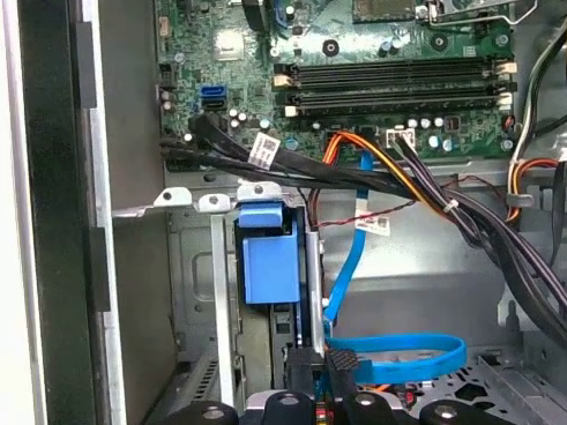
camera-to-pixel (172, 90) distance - 31.4 cm.
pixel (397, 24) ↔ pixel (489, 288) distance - 20.0 cm.
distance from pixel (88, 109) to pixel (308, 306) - 11.6 cm.
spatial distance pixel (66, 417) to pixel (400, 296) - 23.6 cm.
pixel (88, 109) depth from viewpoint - 16.8 cm.
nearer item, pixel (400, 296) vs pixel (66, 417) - Pixel (66, 417).
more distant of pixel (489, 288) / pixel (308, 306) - Pixel (489, 288).
